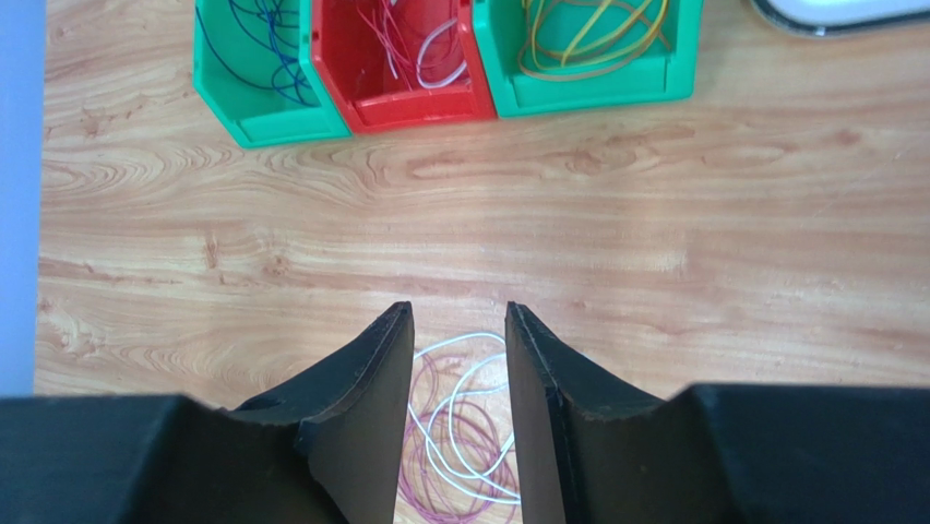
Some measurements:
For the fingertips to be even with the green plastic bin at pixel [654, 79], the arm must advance 6.8 in.
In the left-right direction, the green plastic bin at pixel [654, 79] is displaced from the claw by 4.5 in to the right.
